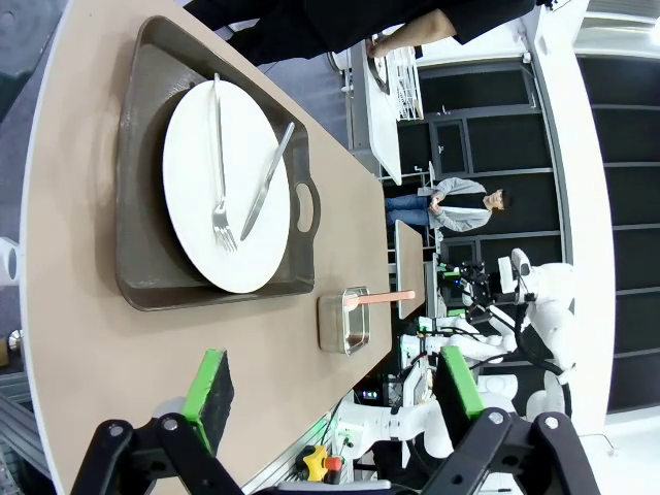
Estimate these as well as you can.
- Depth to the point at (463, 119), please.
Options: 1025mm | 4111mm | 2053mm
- 4111mm
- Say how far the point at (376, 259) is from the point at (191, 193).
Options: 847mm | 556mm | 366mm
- 847mm
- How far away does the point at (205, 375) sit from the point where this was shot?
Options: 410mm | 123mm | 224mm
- 123mm
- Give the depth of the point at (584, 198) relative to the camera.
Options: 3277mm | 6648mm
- 3277mm
